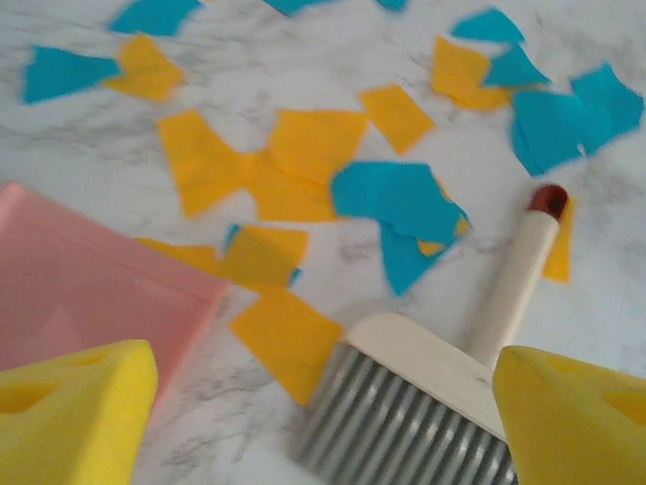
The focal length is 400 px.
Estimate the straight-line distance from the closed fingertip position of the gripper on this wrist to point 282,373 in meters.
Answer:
0.143

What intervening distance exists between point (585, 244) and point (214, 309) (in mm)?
266

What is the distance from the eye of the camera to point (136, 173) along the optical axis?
0.256 m

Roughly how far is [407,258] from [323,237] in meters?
0.057

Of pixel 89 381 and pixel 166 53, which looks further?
pixel 166 53

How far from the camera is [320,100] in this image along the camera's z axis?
295 mm

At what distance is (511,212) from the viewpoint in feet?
0.943

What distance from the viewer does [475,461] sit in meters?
0.215

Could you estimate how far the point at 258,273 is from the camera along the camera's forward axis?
0.246m

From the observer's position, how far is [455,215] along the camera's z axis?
278 millimetres

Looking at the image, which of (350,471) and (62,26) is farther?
(62,26)

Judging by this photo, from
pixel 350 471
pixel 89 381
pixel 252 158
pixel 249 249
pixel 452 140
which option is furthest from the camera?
pixel 452 140

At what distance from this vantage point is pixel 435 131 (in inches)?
11.87

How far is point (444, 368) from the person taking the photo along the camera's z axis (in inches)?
8.82

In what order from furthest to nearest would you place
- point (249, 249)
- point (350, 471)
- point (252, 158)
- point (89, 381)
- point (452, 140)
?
point (452, 140), point (252, 158), point (249, 249), point (350, 471), point (89, 381)

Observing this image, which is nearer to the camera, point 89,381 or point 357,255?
point 89,381

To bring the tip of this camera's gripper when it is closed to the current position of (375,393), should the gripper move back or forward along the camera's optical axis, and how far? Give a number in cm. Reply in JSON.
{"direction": "forward", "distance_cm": 13.0}

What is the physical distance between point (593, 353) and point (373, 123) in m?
0.217

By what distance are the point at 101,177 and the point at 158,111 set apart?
60 mm

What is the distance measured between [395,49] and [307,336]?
0.242 m

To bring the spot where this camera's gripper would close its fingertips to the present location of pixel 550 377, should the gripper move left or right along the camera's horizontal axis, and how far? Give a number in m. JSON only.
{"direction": "right", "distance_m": 0.044}

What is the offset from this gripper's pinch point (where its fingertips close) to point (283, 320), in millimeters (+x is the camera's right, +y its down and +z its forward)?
(-24, 19, 143)

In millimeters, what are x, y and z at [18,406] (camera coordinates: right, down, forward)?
(-58, 32, 75)

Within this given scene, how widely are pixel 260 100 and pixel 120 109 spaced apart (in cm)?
9.6

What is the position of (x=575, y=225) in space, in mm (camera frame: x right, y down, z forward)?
(190, -11, 292)

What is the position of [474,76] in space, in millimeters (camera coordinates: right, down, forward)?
(127, -136, 324)

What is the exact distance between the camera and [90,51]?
0.920ft
